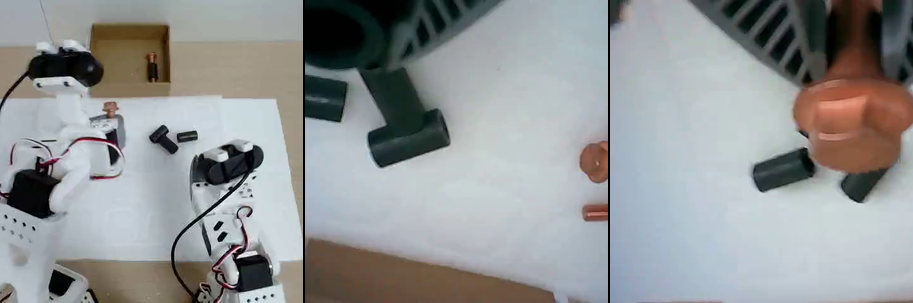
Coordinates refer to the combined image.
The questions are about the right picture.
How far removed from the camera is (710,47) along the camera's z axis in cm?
29.4

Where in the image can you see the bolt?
(853, 126)

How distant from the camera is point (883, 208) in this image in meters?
0.281

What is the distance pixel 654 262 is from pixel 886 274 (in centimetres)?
21.5

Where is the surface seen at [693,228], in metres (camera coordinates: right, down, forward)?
(-0.061, 0.069, 0.260)

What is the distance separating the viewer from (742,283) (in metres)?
0.256

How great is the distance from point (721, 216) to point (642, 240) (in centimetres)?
6.9

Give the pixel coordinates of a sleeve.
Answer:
(863,184)

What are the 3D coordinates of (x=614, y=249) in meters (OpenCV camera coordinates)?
(-0.125, 0.084, 0.252)

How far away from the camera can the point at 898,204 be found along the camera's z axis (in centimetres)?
28.3

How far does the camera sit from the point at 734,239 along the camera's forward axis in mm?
262

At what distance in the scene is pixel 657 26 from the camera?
0.960 ft

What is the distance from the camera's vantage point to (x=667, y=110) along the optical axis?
0.907 feet

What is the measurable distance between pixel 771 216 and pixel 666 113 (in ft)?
0.455

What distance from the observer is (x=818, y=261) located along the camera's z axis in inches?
10.47

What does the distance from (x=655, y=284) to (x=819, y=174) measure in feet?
0.577
